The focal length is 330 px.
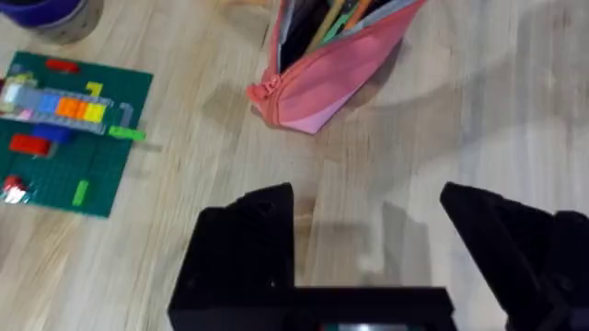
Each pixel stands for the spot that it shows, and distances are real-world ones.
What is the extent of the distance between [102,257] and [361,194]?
261mm

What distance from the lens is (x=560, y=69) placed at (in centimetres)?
37.1

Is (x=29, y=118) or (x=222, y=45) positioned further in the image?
(x=222, y=45)

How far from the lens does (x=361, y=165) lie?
0.346 meters

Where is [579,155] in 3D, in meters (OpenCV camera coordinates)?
(0.298, -0.014, 0.347)

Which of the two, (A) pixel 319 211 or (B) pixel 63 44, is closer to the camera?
(A) pixel 319 211

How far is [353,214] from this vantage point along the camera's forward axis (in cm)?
33.3

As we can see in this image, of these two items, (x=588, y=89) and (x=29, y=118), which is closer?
(x=29, y=118)

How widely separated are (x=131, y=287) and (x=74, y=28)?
28.6cm

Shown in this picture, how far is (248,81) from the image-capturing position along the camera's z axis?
1.212 feet

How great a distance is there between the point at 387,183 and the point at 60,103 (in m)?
0.315

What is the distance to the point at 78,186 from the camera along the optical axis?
328 mm

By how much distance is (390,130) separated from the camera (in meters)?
0.355

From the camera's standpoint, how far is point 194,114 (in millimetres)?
361

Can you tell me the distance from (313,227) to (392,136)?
0.127 m

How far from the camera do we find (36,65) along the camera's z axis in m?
0.371

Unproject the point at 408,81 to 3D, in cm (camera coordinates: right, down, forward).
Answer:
(12.8, -9.6, 36.8)

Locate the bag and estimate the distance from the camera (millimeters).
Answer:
[322,68], 289 millimeters
